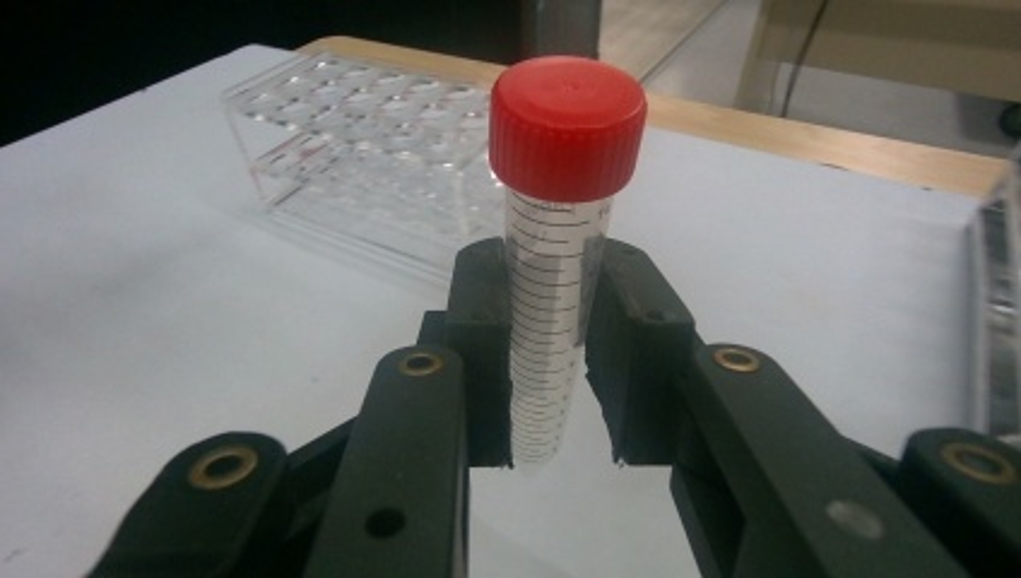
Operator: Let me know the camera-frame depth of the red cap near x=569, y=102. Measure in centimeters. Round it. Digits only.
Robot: 6
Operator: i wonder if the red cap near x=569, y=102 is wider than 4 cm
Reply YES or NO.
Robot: NO
